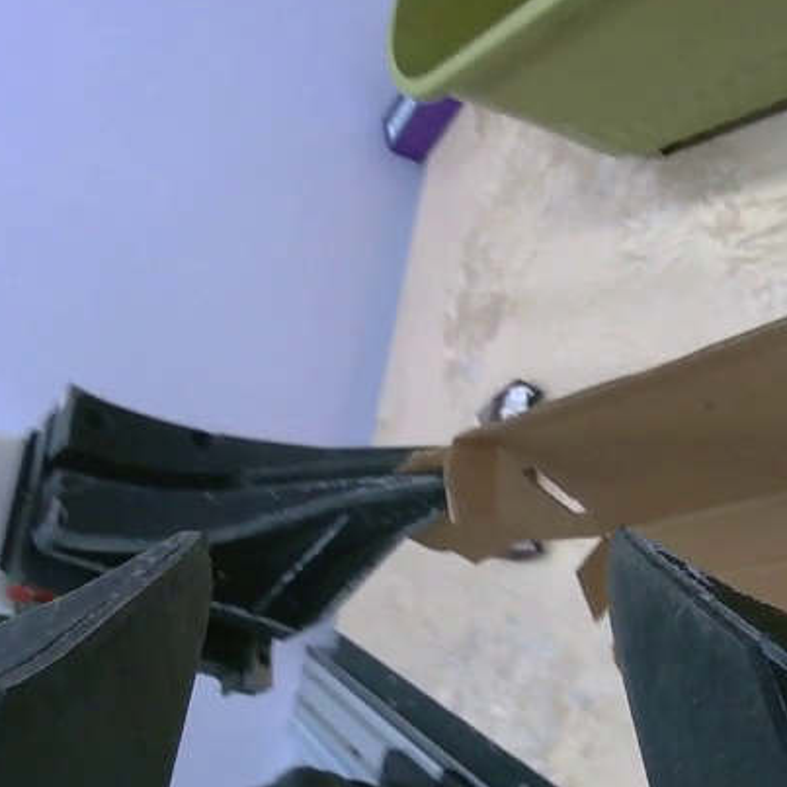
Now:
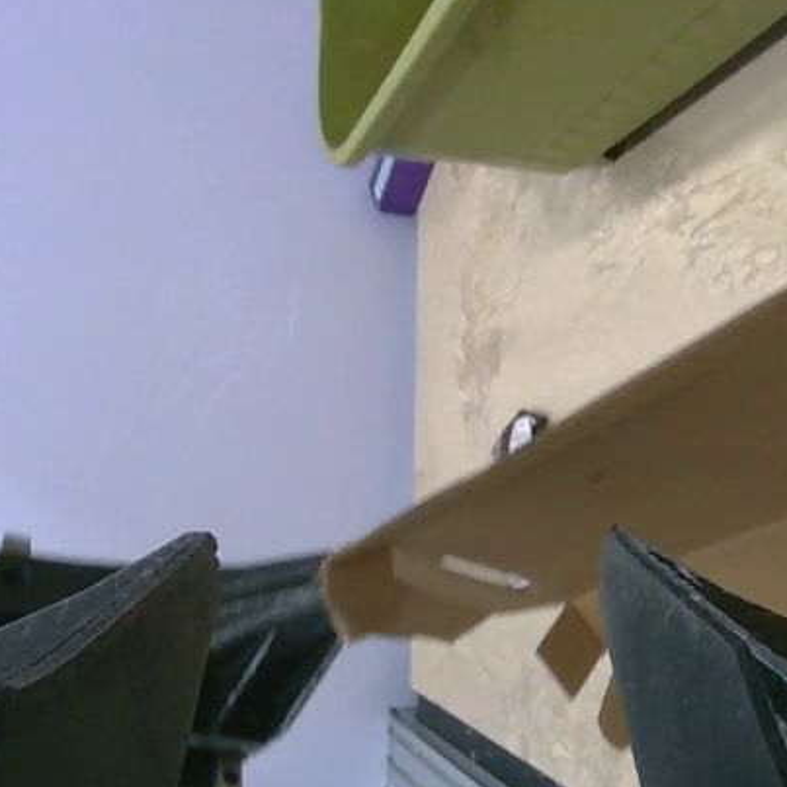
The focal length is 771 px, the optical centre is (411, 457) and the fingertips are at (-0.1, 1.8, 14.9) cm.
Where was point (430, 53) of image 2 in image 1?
[550, 18]
